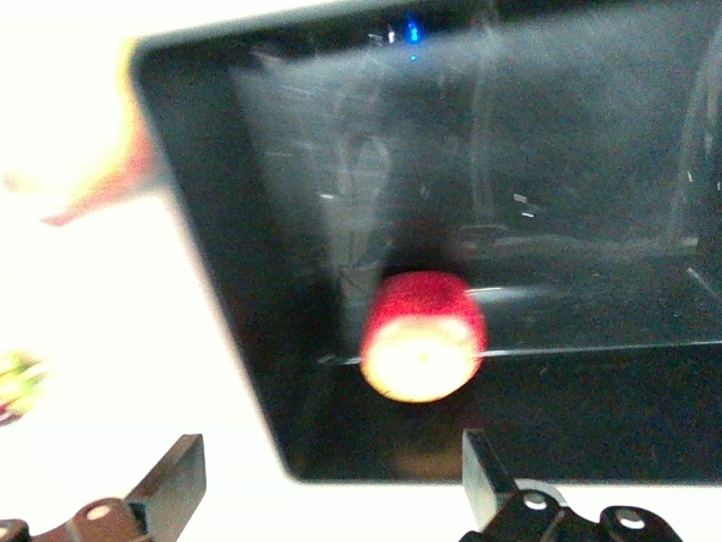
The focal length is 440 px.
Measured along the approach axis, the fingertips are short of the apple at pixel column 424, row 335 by seven centimetres.
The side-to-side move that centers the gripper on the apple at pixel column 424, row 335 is four centimetres right.
